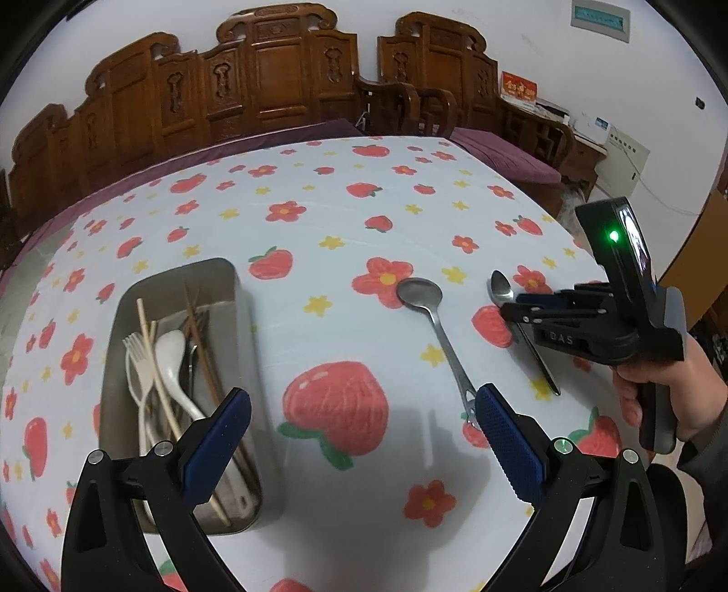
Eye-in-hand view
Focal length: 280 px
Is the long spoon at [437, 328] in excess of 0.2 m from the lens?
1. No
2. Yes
2.
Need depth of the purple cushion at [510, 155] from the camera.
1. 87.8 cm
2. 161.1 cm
1.
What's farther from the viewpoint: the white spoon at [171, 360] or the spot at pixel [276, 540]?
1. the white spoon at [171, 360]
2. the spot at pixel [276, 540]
1.
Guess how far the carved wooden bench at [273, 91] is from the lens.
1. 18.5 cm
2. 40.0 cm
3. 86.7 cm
3.
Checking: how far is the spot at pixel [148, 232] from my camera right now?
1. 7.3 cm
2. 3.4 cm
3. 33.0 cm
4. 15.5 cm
3.
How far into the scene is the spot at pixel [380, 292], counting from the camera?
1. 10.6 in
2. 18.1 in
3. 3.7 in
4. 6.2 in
1.
